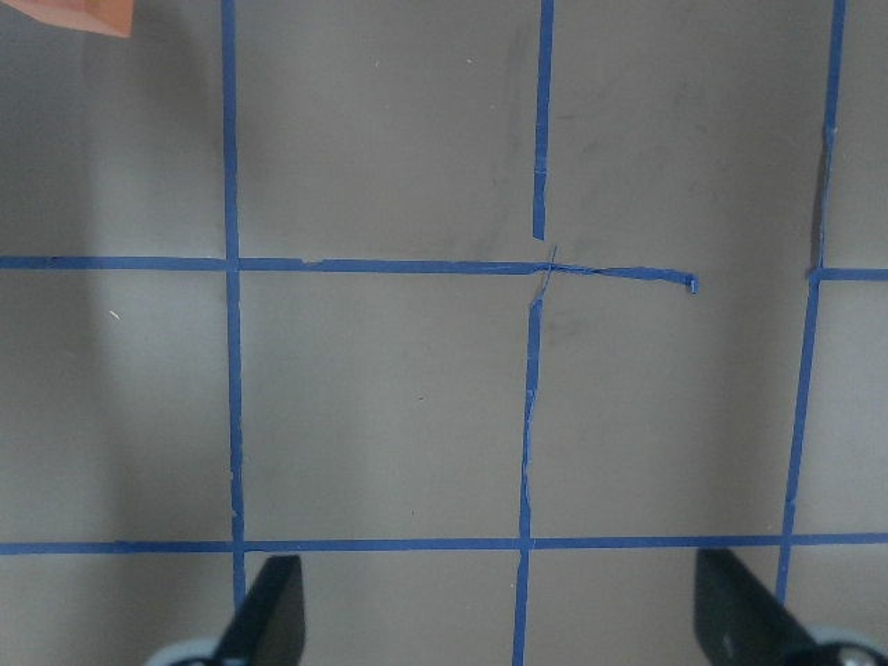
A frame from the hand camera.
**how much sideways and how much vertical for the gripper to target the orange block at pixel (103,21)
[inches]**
9.5 left, then 9.3 up

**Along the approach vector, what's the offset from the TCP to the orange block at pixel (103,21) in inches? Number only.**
11.3

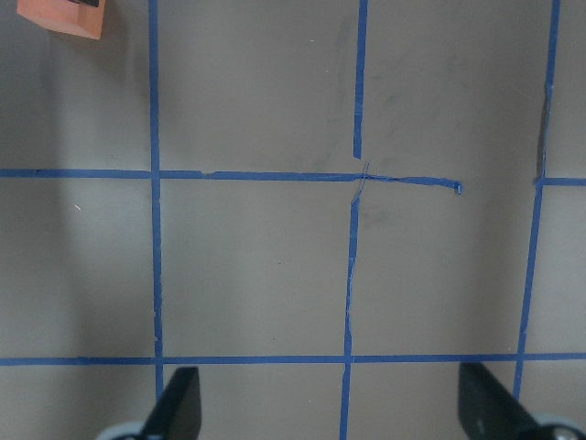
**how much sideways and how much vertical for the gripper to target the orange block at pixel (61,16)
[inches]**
9.8 left, then 9.2 up

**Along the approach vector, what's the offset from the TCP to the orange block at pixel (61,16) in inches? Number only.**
11.3

